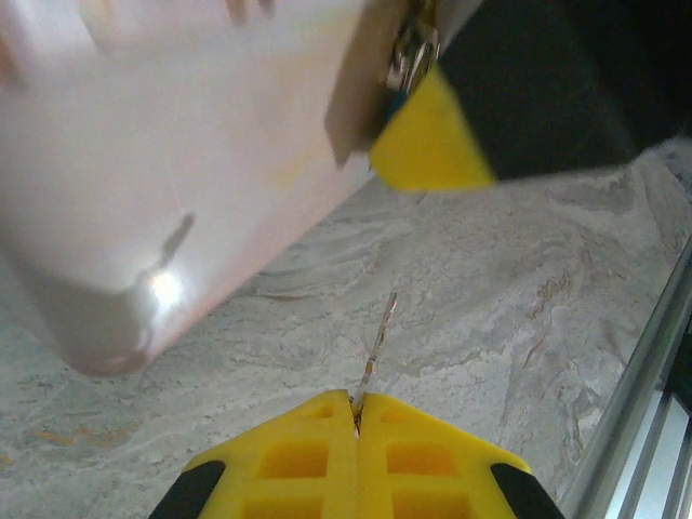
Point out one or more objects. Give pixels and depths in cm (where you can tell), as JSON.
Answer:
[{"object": "tiny padlock", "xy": [402, 77], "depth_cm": 13.8}, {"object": "thin metal key", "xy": [380, 337]}, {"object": "box", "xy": [163, 141], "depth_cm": 7.5}, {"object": "frame rail", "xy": [638, 400], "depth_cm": 31.7}]

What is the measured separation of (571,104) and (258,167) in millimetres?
77

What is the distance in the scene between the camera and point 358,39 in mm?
109

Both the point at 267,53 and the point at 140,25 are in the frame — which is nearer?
the point at 140,25

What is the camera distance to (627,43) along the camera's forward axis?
95mm

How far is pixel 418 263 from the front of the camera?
269 mm

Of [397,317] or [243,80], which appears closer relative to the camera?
[243,80]

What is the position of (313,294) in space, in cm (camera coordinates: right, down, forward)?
(-2.0, 1.8, 22.1)

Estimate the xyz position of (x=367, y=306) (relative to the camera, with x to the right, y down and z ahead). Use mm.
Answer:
(9, 26, 235)

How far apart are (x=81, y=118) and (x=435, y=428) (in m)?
0.075

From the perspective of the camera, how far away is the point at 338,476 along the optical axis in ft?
0.199

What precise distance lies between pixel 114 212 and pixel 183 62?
0.028 meters

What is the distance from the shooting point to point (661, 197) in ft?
1.700

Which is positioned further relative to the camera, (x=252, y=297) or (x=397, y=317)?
(x=397, y=317)

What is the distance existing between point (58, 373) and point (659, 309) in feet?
1.514

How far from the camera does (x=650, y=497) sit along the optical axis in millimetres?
277

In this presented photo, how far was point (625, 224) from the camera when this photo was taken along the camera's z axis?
436 millimetres

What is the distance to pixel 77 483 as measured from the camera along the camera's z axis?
144mm
